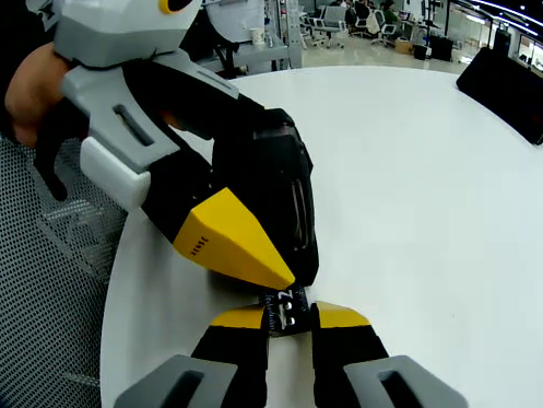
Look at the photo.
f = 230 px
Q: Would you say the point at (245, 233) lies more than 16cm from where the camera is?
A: No.
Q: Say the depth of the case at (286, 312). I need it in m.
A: 0.113m.
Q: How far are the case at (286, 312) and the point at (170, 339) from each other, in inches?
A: 3.0in.
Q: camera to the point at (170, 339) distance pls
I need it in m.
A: 0.117m.
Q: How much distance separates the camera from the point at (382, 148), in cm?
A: 21.2cm.
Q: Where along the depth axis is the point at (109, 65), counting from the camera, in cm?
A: 7.8cm.
